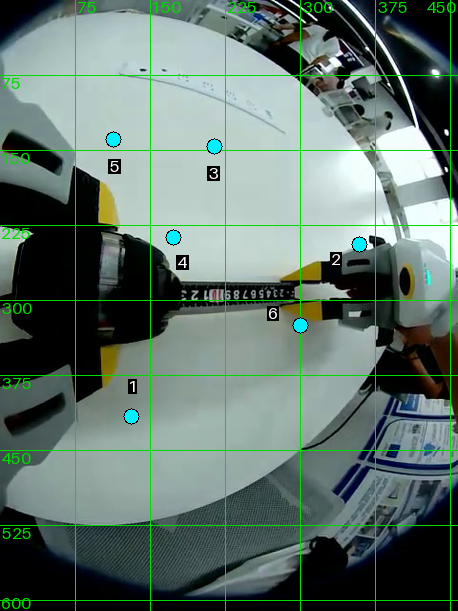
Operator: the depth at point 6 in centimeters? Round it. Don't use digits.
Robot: twenty-four centimetres
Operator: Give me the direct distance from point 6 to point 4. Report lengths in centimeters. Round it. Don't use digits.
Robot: nineteen centimetres
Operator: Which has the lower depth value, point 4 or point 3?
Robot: point 4
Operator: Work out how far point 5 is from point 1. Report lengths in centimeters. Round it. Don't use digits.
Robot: twenty-four centimetres
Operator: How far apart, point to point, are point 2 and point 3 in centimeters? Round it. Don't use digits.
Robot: forty-three centimetres
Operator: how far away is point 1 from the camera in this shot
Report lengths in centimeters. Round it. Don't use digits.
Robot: thirteen centimetres
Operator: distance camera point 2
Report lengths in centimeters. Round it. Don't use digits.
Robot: forty-one centimetres
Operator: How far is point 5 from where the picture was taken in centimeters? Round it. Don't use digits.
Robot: thirteen centimetres
